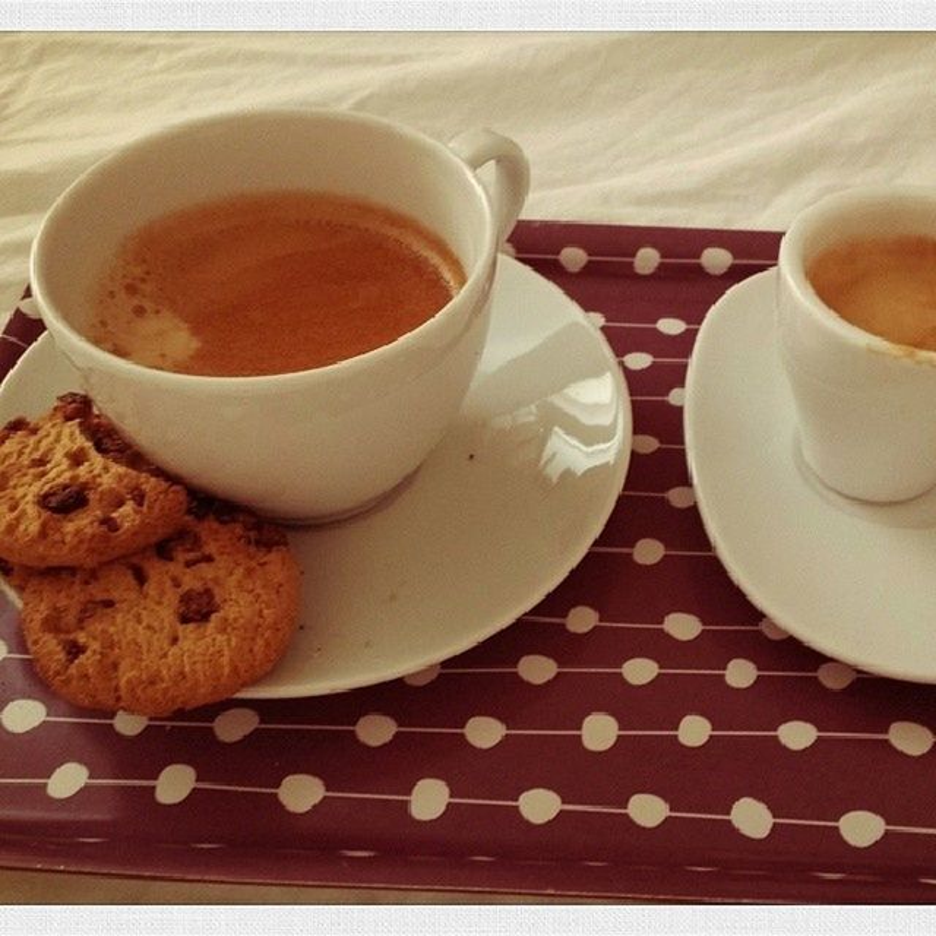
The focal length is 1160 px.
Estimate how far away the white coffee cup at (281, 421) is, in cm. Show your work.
Edge pixels: (31, 287), (494, 287)
Real span ~ 9.9 cm
Span in the image = 494 - 31 = 463 px
Distance = focal length * real span / span in the image = 1160 * 9.9 / 463 = 24.8 cm
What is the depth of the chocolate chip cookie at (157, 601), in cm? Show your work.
Edge pixels: (32, 663), (300, 580)
Real span ~ 5.6 cm
Span in the image = sqrt((300 - 32)**2 + (663 - 580)**2) = 281 px
Distance = focal length * real span / span in the image = 1160 * 5.6 / 281 = 23.1 cm
